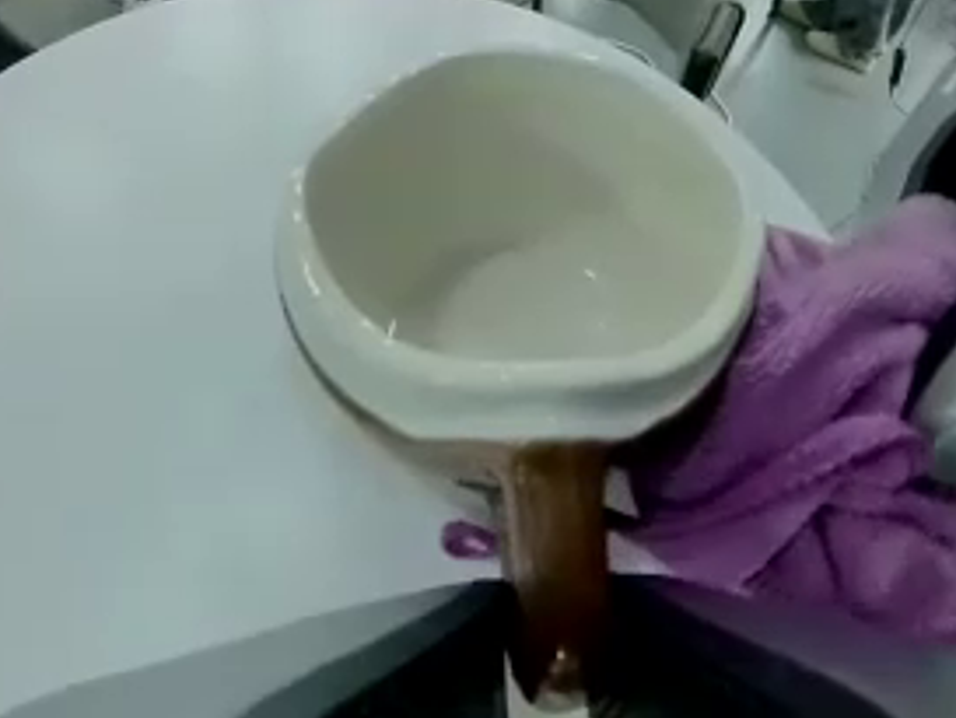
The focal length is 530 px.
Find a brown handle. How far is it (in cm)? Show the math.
Location: (558, 481)
Edge pixels: (509, 576), (607, 576)
Apparent size = 607 − 509 = 98 px
Real size ≈ 1.9 cm
Distance = focal length × real size ÷ apparent size = 530 × 1.9 ÷ 98 = 10.3 cm
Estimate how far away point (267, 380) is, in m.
0.137
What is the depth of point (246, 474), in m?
0.125
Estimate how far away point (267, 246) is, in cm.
15.4
